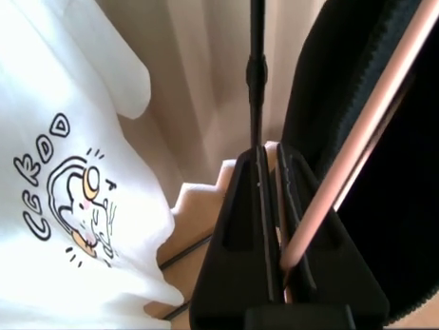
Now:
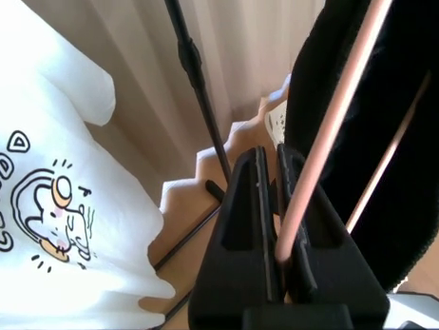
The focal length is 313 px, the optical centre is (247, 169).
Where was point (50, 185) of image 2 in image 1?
[82, 175]
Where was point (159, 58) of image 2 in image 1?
[213, 63]
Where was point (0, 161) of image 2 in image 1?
[42, 143]
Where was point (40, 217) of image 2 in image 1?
[70, 207]
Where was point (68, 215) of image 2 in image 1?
[94, 208]
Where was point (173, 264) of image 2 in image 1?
[176, 269]
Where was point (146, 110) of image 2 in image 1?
[188, 112]
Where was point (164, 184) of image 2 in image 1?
[185, 185]
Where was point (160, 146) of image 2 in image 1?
[191, 149]
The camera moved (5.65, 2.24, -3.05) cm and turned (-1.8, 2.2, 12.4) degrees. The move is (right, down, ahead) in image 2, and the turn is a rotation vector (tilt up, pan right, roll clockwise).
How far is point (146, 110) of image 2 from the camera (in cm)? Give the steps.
Same point in image 1: (188, 112)
Lens distortion: small
With the camera's turn undone = (188, 112) rotated by (1.8, -2.2, -12.4) degrees = (163, 117)
Parallax in x = 163 - 146 = 17 px
Pixels from centre = 163 - 247 = -84 px
Depth = (focal length * move right - pixels from centre * move ahead) / parallax = (313 * 5.65 - (-84) * (-3.05)) / 17 = (1768.45 - 256.2) / 17 = 1512.25 / 17 = 89.0 cm
